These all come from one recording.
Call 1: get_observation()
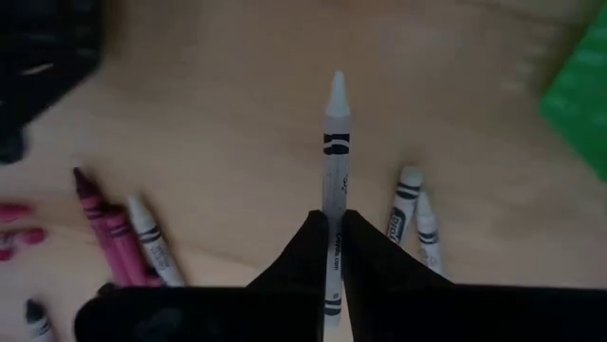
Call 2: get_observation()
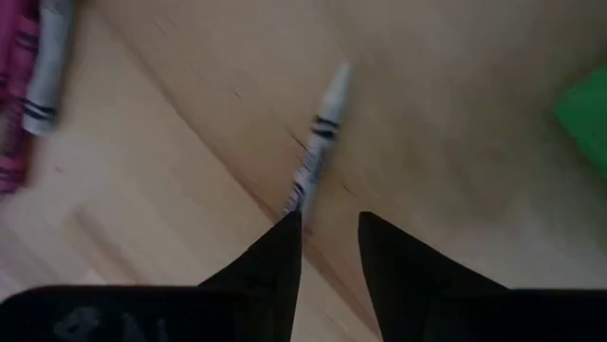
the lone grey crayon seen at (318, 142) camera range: 11.6 centimeters
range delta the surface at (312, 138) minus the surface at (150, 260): -2.8 centimeters
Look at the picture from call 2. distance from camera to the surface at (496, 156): 10.8 centimeters
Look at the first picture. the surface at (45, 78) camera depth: 8.0 centimeters
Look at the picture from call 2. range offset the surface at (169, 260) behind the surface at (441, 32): 4.2 centimeters
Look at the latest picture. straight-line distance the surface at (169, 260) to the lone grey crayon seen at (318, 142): 8.9 centimeters
